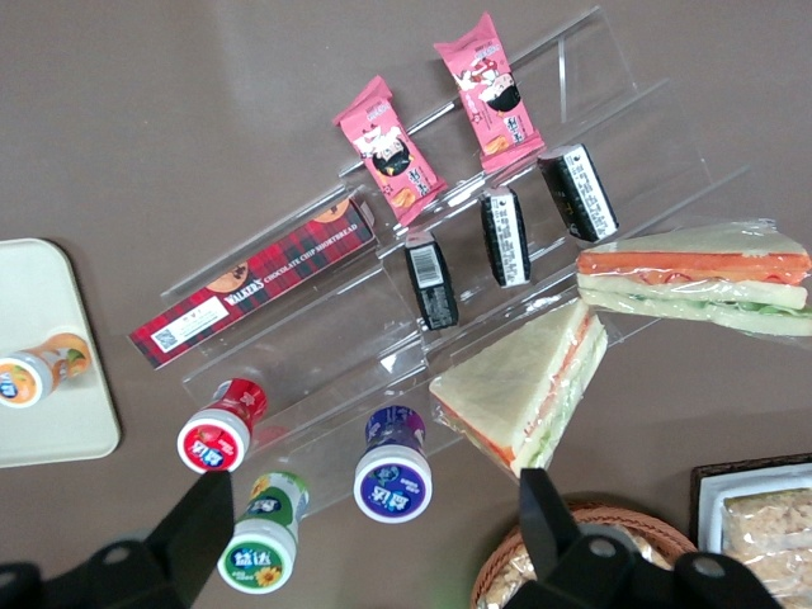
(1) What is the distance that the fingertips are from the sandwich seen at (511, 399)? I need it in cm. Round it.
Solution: I estimate 19 cm.
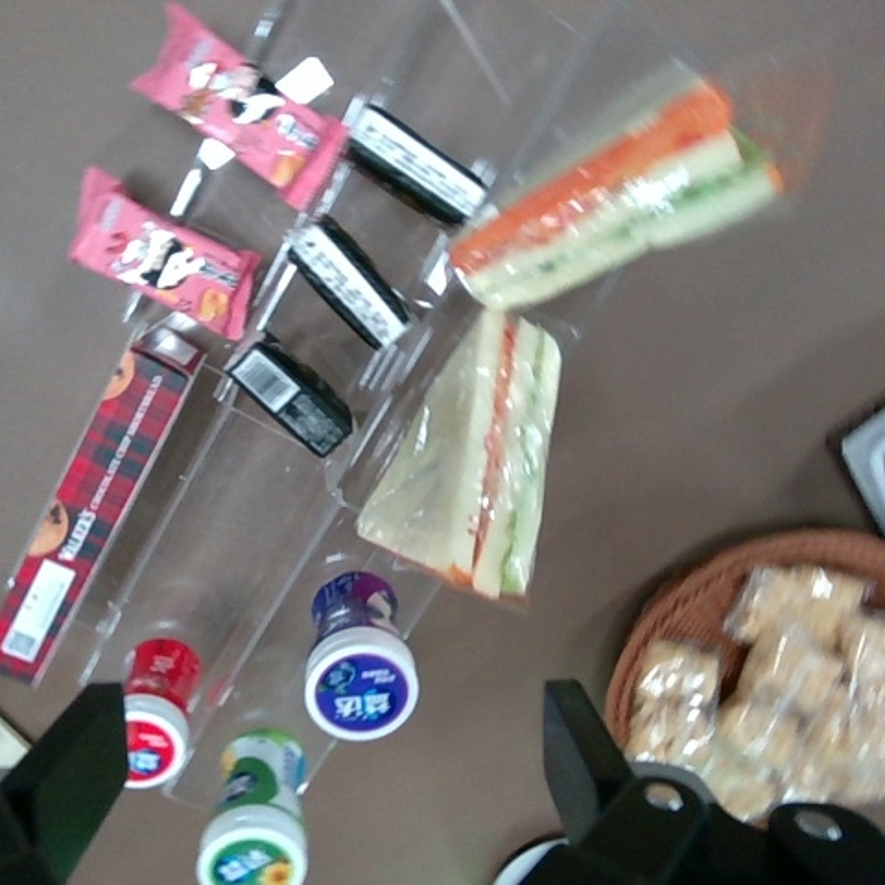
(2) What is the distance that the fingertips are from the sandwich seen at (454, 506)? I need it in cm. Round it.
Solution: I estimate 16 cm.
